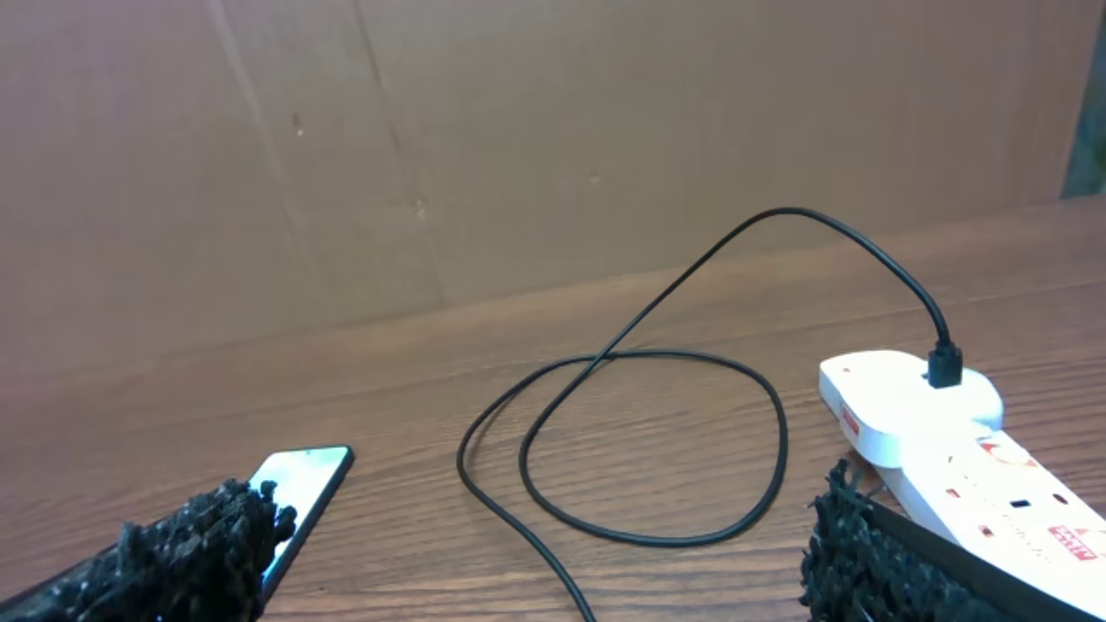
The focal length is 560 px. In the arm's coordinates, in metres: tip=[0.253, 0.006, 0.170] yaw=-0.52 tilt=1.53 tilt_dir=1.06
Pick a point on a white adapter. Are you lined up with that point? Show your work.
White adapter: at (973, 489)
Where the gripper would land if it went straight down: below the picture
Gap right in the picture: about 0.173 m
Gap up in the picture: about 0.129 m
Picture right, in the arm's axes = (cos(yaw), sin(yaw)) = (cos(-0.52), sin(-0.52)) = (0.868, -0.497)
Picture up, in the arm's axes = (-sin(yaw), cos(yaw)) = (0.497, 0.868)
Move = gap right * picture right + gap up * picture up = 0.173 * (0.868, -0.497) + 0.129 * (0.497, 0.868) = (0.214, 0.026) m
Target = tip + move = (0.253, 0.006) + (0.214, 0.026) = (0.467, 0.032) m
Distance to move = sqrt(0.214^2 + 0.026^2) = 0.216 m
Lined up (within 0.02 m)? 0.216 >= 0.02, so no
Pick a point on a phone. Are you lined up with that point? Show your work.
Phone: at (305, 469)
Where the gripper would land if it went straight down: below the picture
Gap right in the picture: about -0.224 m
Gap up in the picture: about 0.248 m
Picture right, in the arm's axes = (cos(yaw), sin(yaw)) = (cos(-0.52), sin(-0.52)) = (0.868, -0.497)
Picture up, in the arm's axes = (-sin(yaw), cos(yaw)) = (0.497, 0.868)
Move = gap right * picture right + gap up * picture up = -0.224 * (0.868, -0.497) + 0.248 * (0.497, 0.868) = (-0.071, 0.327) m
Target = tip + move = (0.253, 0.006) + (-0.071, 0.327) = (0.182, 0.333) m
Distance to move = sqrt((-0.071)^2 + 0.327^2) = 0.335 m
Lined up (within 0.02 m)? 0.335 >= 0.02, so no
